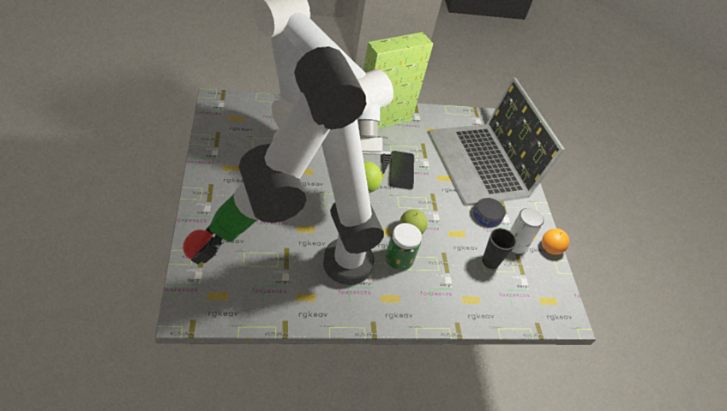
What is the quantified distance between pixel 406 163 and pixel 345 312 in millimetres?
533

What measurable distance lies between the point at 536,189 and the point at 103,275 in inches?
63.46

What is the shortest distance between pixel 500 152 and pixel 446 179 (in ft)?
0.719

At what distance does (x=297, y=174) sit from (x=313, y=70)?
17.8cm

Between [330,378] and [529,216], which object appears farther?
[330,378]

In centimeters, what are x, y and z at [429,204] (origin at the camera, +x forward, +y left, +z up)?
(162.5, -18.7, 0.4)

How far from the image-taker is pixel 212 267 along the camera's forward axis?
1.391m

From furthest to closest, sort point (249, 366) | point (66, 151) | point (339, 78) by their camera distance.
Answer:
point (66, 151), point (249, 366), point (339, 78)

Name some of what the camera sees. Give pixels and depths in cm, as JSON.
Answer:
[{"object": "phone", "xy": [402, 170], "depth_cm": 168.3}, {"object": "box", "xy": [401, 72], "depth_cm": 165.4}, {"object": "cup", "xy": [495, 253], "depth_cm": 145.0}, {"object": "jar", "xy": [403, 247], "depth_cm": 139.1}]

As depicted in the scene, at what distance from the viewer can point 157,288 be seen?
219.9 centimetres

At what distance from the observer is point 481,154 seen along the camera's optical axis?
5.807 feet

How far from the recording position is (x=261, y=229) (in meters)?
1.485

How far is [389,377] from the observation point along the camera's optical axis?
6.902 ft

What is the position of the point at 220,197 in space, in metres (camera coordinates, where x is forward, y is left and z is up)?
(1.533, 0.379, 0.022)

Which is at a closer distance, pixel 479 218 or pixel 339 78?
pixel 339 78

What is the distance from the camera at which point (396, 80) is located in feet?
5.481

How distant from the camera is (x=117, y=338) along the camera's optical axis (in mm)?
2048

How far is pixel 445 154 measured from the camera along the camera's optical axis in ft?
5.735
